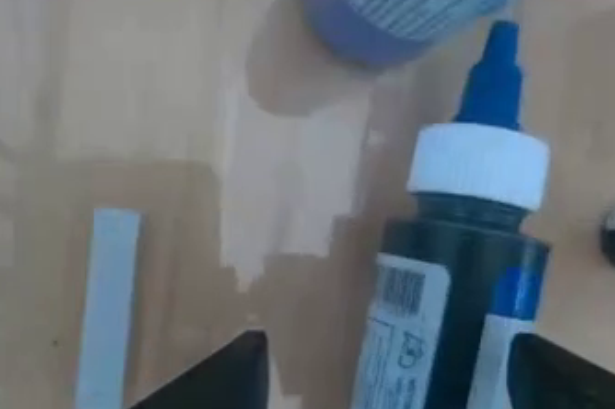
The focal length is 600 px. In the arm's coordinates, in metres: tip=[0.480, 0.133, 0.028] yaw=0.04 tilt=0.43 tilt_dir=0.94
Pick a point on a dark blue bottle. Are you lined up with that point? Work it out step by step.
Dark blue bottle: at (440, 406)
Going straight down, the gripper lands at: (379, 371)
Error right in the picture ≈ 0.010 m
Error up in the picture ≈ -0.006 m
Picture right, in the arm's axes = (cos(yaw), sin(yaw)) = (cos(0.04), sin(0.04)) = (0.999, 0.040)
Picture up, in the arm's axes = (-sin(yaw), cos(yaw)) = (-0.040, 0.999)
Move = error right × picture right + error up × picture up = 0.010 × (0.999, 0.040) + (-0.006) × (-0.040, 0.999) = (0.010, -0.006) m
New position = tip + move = (0.480, 0.133) + (0.010, -0.006) = (0.490, 0.127) m
Length of the move = √(0.010² + (-0.006)²) = 0.012 m
Lined up (within 0.02 m)? 0.012 < 0.02, so yes
